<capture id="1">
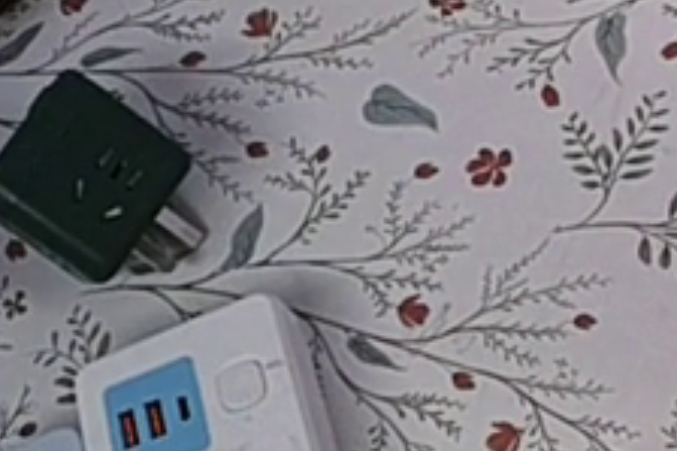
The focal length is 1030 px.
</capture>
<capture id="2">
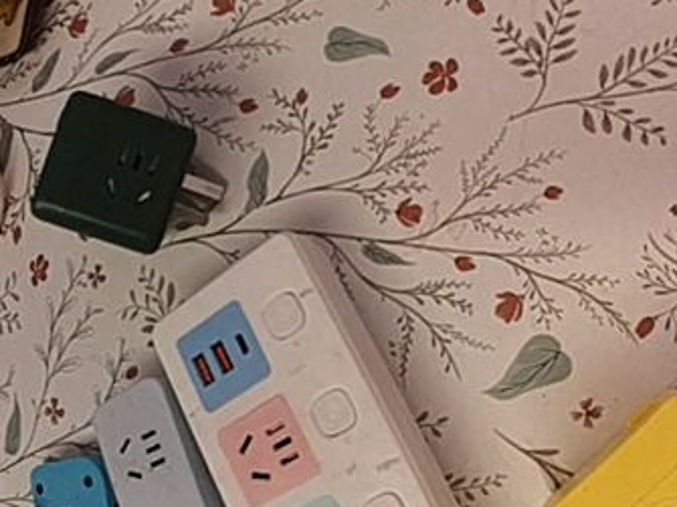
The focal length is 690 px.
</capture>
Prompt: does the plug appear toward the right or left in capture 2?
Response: left

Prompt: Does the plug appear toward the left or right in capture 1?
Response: left

